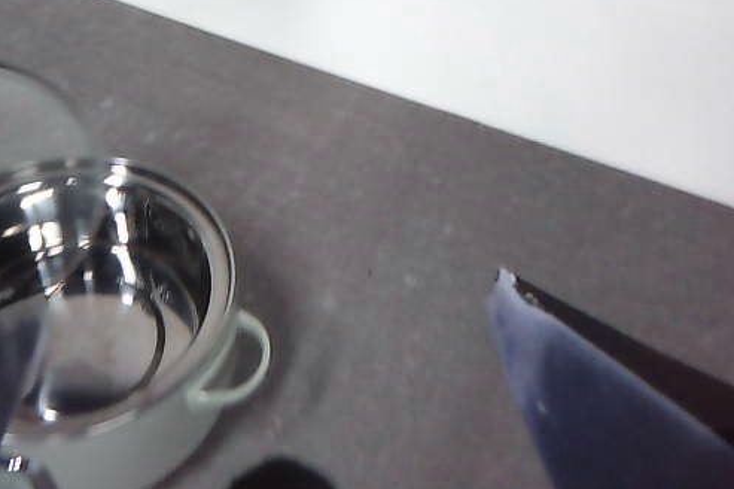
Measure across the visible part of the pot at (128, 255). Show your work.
True span ≈ 25.5 cm
Opposite edges: (5, 173), (158, 478)
Apparent span = √((158 − 5)² + (478 − 173)²) = 341 px
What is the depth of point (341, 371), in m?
0.583
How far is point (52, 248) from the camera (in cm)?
56.5
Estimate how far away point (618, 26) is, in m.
0.694
